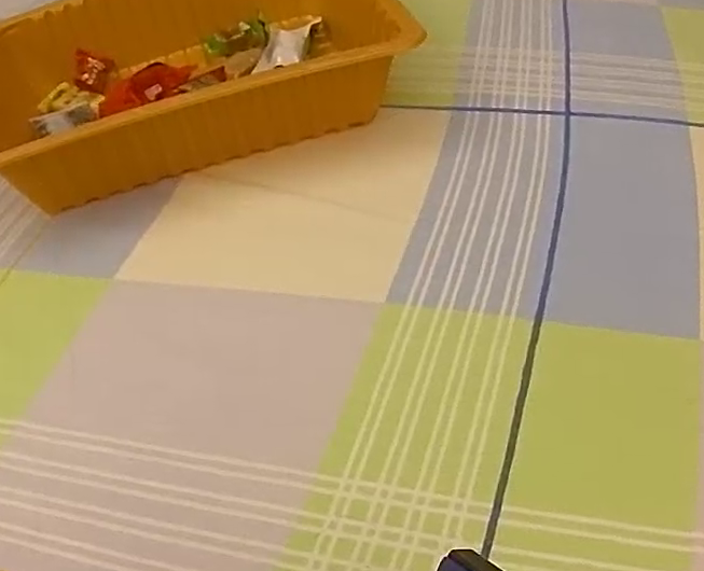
Of the spot at pixel column 584, row 397 and the spot at pixel column 681, row 16, the more remote from the camera is the spot at pixel column 681, row 16.
Of the spot at pixel column 658, row 159 and the spot at pixel column 612, row 408, the more remote from the camera is the spot at pixel column 658, row 159.
Judging by eye, the spot at pixel column 135, row 516 is 31 cm from the camera.
The spot at pixel column 571, row 463 has a depth from the camera of 30 cm.
From where the picture was taken, the spot at pixel column 108, row 448 is about 33 cm away.
